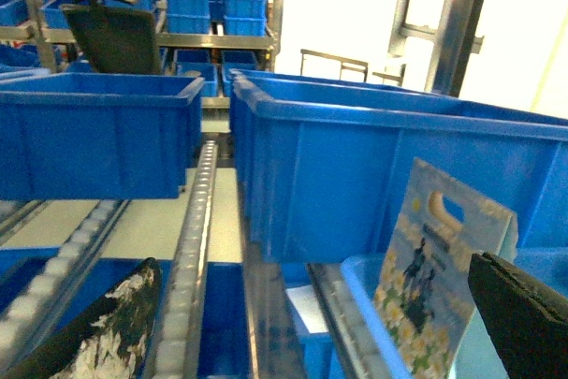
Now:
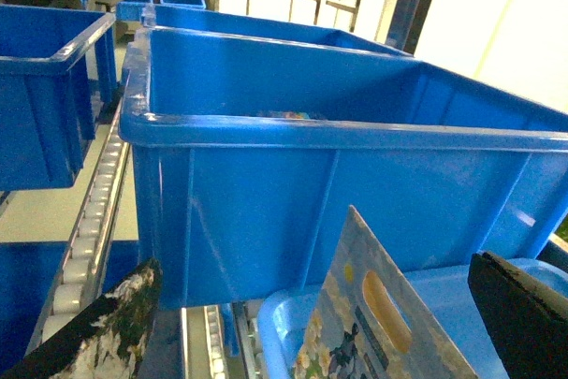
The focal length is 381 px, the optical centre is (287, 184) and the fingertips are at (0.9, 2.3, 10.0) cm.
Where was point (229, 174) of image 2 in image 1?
[325, 145]
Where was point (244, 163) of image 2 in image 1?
[336, 136]
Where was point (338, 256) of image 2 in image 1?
[406, 198]
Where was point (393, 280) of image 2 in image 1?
[449, 187]
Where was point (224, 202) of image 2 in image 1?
[320, 170]
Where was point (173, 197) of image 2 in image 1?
[286, 161]
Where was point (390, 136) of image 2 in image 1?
[442, 120]
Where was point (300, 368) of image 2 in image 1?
[378, 301]
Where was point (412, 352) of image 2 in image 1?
[466, 226]
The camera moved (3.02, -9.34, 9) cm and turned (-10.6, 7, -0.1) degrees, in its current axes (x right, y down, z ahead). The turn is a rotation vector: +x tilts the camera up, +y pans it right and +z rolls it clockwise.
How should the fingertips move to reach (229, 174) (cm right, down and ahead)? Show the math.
In image 1: (325, 145)
Lens distortion: small
Corrected for the turn = (325, 145) rotated by (10.6, -7, 0.1) degrees = (279, 72)
Shift in y = 72 - 174 = -102 px
Pixels from centre = 72 - 184 = -112 px
Depth = (focal length · move down - pixels from centre · move ahead) / shift = (381 · (-9.34) - (-112) · 9) / (-102) = (-3558.54 - (-1008)) / (-102) = -2550.54 / (-102) = 25.0 cm
Right of the camera = (x - centre x) · depth / focal length = (229 - 287) · 25.0 / 381 = -3.8 cm
Down from the camera = (y - centre y) · depth / focal length = (174 - 184) · 25.0 / 381 = -0.7 cm
Offset = (right, down, depth) - fingertips = (-3.8, -0.7, 25.0) - (0.9, 2.3, 10.0) = (-4.7, -3.0, 15.0) cm
Between the fingers? no
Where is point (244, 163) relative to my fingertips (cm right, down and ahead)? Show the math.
In image 1: (336, 136)
Lens distortion: small
Corrected for the turn = (336, 136) rotated by (10.6, -7, 0.1) degrees = (290, 63)
Shift in y = 63 - 163 = -100 px
Pixels from centre = 63 - 184 = -121 px
Depth = (focal length · move down - pixels from centre · move ahead) / shift = (381 · (-9.34) - (-121) · 9) / (-100) = (-3558.54 - (-1089)) / (-100) = -2469.54 / (-100) = 24.7 cm
Right of the camera = (x - centre x) · depth / focal length = (244 - 287) · 24.7 / 381 = -2.8 cm
Down from the camera = (y - centre y) · depth / focal length = (163 - 184) · 24.7 / 381 = -1.4 cm
Offset = (right, down, depth) - fingertips = (-2.8, -1.4, 24.7) - (0.9, 2.3, 10.0) = (-3.7, -3.7, 14.7) cm
Between the fingers? no
